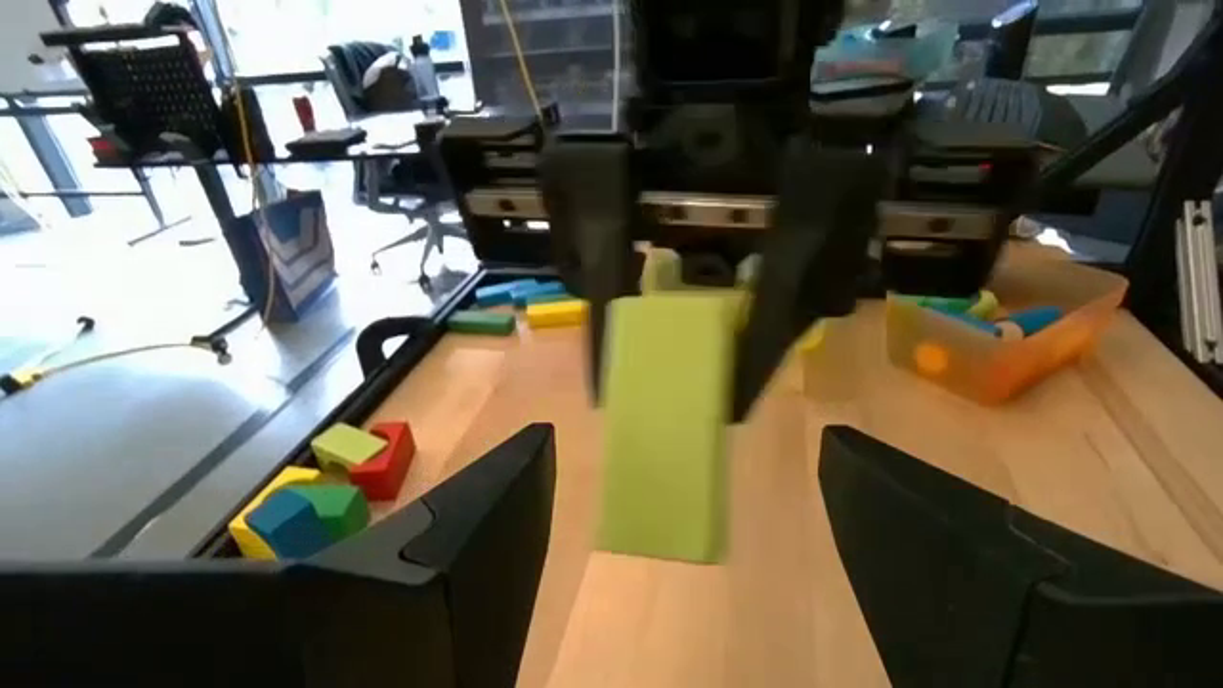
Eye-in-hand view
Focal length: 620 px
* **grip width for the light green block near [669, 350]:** 29 mm
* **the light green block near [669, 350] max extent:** 62 mm
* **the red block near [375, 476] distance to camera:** 456 mm
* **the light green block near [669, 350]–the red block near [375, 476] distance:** 375 mm
